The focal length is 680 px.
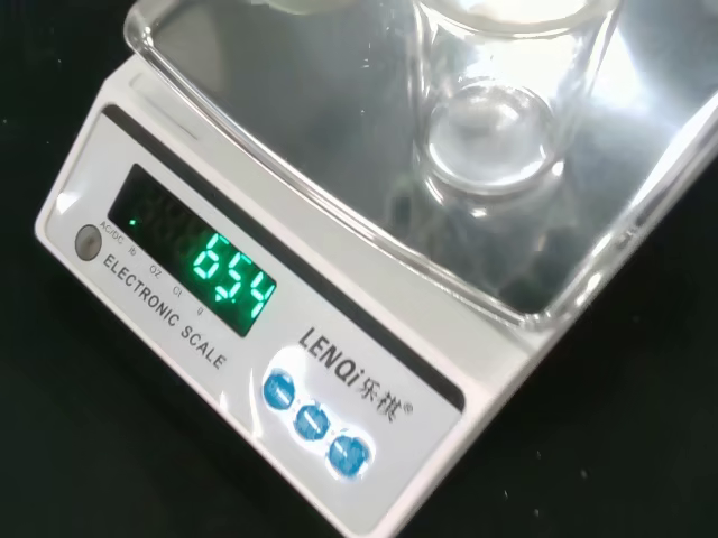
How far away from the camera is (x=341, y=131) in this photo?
228 mm

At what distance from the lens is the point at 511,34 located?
0.234 m

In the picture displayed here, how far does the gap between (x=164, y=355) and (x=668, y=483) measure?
190 mm

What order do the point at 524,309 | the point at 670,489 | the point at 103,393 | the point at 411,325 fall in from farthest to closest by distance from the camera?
the point at 103,393 → the point at 670,489 → the point at 411,325 → the point at 524,309

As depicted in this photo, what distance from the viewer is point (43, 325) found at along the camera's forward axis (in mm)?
293

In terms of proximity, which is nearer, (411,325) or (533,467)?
(411,325)

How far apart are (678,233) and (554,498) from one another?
0.117m

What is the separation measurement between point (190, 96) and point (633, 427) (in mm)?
199

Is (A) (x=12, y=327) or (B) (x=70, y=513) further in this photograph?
(A) (x=12, y=327)

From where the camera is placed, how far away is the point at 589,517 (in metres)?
0.248

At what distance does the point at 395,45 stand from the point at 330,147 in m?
0.045

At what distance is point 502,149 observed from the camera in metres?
0.221

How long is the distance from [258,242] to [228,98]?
5.1 cm

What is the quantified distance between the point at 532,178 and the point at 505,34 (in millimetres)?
55

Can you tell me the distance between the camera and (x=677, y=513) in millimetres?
246

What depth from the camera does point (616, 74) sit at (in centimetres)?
22.5

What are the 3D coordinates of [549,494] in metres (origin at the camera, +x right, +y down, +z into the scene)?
(0.068, 0.082, 0.252)

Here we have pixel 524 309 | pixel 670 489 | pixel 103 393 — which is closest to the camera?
pixel 524 309

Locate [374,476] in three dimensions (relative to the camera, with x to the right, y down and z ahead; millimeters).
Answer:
(4, 68, 226)

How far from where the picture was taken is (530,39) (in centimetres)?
23.3

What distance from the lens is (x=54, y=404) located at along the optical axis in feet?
0.918

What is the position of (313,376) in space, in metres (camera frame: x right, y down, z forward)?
(-0.017, 0.036, 0.234)

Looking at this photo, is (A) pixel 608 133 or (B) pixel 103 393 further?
(B) pixel 103 393
